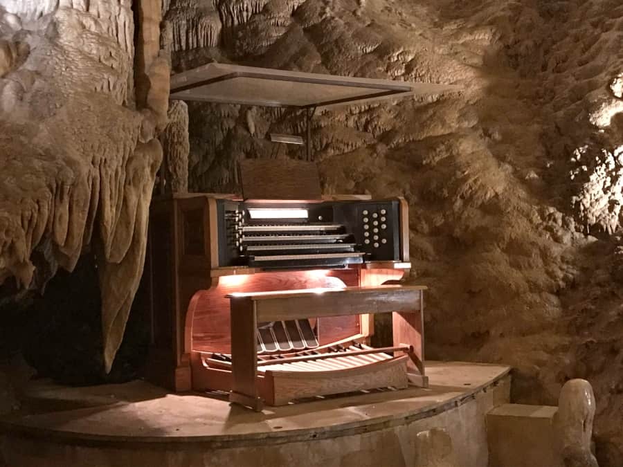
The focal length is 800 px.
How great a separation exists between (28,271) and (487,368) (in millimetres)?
4188

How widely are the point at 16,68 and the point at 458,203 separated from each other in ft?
14.8

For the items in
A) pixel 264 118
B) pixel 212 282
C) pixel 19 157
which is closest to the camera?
pixel 19 157

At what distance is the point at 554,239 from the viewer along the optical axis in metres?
7.45

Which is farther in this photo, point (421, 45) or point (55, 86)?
point (421, 45)

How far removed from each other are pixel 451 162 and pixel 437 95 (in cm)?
87

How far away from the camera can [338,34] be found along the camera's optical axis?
8.97 meters

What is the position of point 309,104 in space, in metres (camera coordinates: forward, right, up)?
(7.91, -0.02, 1.28)

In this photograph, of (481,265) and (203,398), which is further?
(481,265)

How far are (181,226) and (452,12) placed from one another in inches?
190

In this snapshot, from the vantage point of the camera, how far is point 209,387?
6371 mm

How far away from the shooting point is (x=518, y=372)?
6988mm

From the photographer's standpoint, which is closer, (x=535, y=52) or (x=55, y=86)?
(x=55, y=86)

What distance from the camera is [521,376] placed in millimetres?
6949

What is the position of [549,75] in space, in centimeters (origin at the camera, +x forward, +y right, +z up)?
(848, 253, 168)

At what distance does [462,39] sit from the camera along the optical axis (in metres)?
9.06

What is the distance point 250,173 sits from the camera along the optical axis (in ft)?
21.6

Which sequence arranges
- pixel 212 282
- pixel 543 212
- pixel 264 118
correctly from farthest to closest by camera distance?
pixel 264 118
pixel 543 212
pixel 212 282

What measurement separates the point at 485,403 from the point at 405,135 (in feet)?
10.4

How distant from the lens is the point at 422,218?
26.4ft

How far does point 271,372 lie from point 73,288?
267 cm

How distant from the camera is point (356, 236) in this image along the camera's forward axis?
6922 millimetres

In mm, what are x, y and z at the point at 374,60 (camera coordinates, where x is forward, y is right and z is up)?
(8727, 686, 1894)
